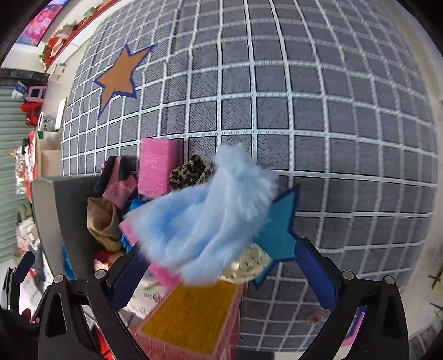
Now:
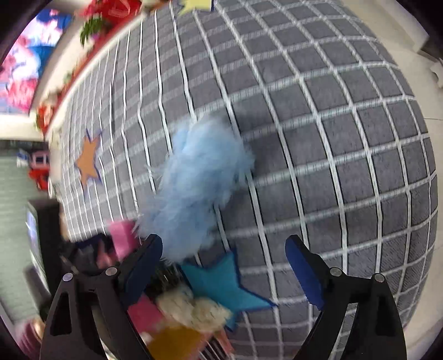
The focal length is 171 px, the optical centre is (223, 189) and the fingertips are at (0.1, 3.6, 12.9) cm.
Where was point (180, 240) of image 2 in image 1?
[248, 165]
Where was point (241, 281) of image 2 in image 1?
[293, 224]
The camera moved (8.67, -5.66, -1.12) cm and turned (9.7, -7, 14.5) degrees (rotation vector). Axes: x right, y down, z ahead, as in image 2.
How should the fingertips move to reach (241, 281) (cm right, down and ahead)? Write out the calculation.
Same point in image 1: (293, 224)
Lens distortion: significant, but it mostly cancels in the depth
Corrected for the turn = (293, 224) rotated by (-9.7, 7, -14.5) degrees = (334, 235)
Parallax in x = 334 - 241 = 93 px
Pixels from centre = 334 - 223 = 111 px
Depth = (focal length · move right - pixels from centre · move ahead) / parallax = (171 · 8.67 - 111 · (-1.12)) / 93 = (1482.57 - (-124.32)) / 93 = 1606.89 / 93 = 17.3 cm
Right of the camera ≈ 2.1 cm
Down from the camera ≈ 10.5 cm
Offset = (right, down, depth) - fingertips = (2.1, 10.5, 17.3) - (0.1, 3.6, 12.9) = (2.0, 6.9, 4.4) cm
Between the fingers? no
